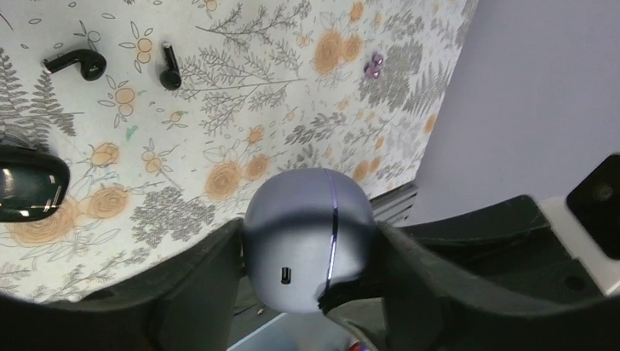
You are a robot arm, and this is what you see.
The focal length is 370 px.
Q1. Is the spot at (309,296) nearer than 0.09 m to the camera or not? Yes or no?
A1. No.

Q2. How far is the spot at (260,64) located from the spot at (466,113)?
A2. Approximately 0.504 m.

Q3. What's the camera's distance to the spot at (92,207)?
A3. Approximately 0.266 m.

Q4. Which one is closer to the lens, the spot at (475,347) or the spot at (260,64), in this image?
A4. The spot at (475,347).

Q5. Tell me how far into the scene the spot at (450,228) sits, measured from the camera.
A5. Approximately 0.180 m.

Q6. What's the range from the camera to the spot at (466,113)?
A6. Approximately 0.695 m.

